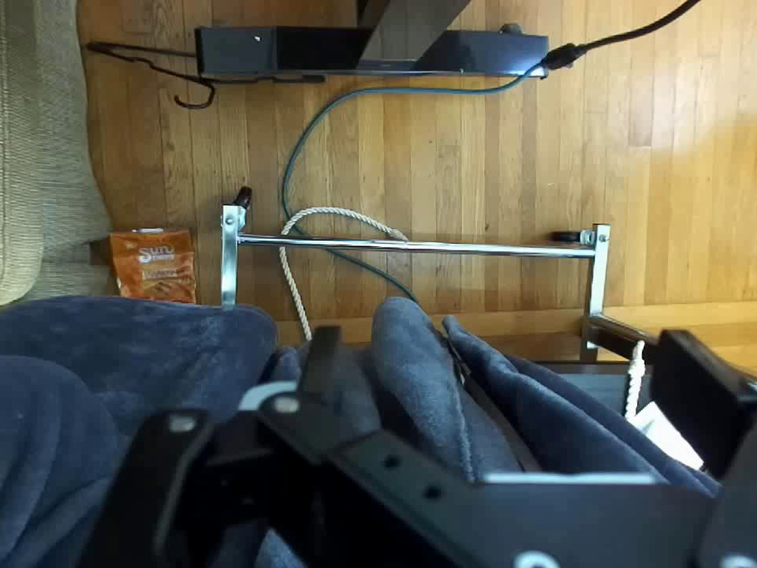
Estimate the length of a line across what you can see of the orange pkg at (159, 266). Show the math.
Real span ~ 13.9 cm
Endpoints: (114, 268), (193, 265)
Apparent span = sqrt((193 - 114)**2 + (268 - 265)**2) = 79 px
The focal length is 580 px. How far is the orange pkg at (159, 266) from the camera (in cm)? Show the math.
Distance = focal length * real span / apparent span = 580 * 13.9 / 79 = 102.1 cm
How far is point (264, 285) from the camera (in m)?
1.132
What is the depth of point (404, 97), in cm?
113.5
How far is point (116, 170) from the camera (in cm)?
105.6
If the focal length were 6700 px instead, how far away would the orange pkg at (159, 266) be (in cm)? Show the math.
Distance = focal length * real span / apparent span = 6700 * 13.9 / 79 = 1178.9 cm
